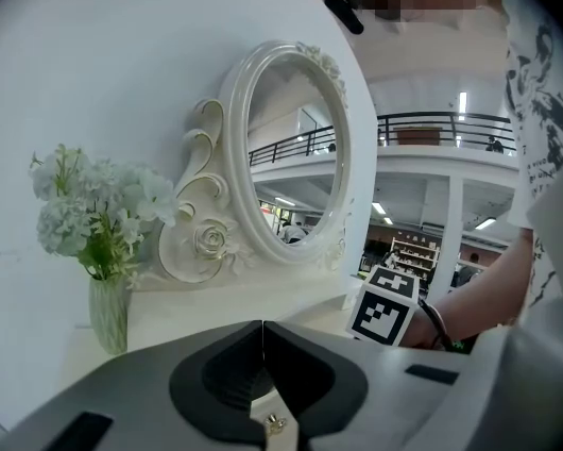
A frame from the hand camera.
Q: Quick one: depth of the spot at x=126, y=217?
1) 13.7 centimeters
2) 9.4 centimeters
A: 2
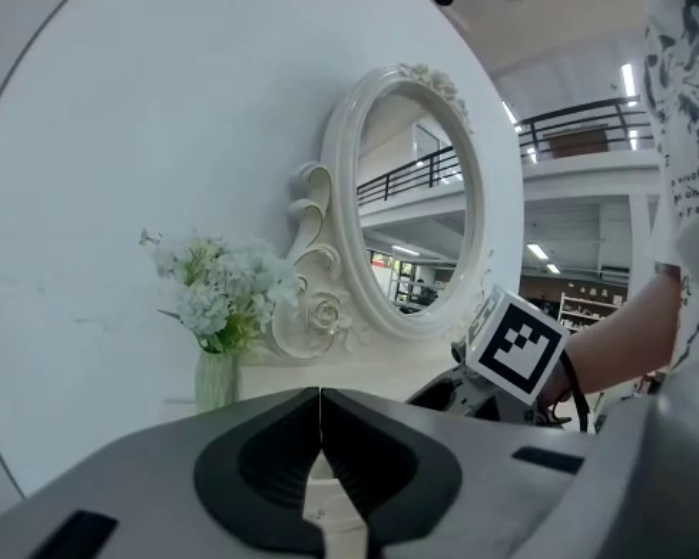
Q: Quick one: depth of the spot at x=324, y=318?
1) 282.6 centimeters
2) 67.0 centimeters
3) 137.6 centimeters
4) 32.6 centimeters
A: 4
